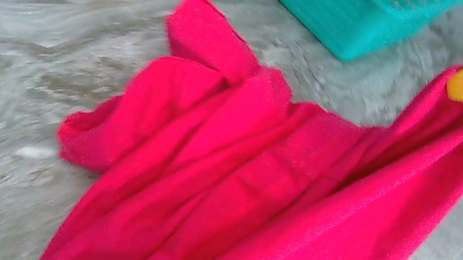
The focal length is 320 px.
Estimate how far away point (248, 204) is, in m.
0.25
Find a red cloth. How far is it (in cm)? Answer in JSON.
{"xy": [224, 231], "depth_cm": 24.2}
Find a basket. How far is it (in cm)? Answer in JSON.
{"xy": [356, 18], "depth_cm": 39.0}
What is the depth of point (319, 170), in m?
0.26
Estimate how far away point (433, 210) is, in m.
0.22
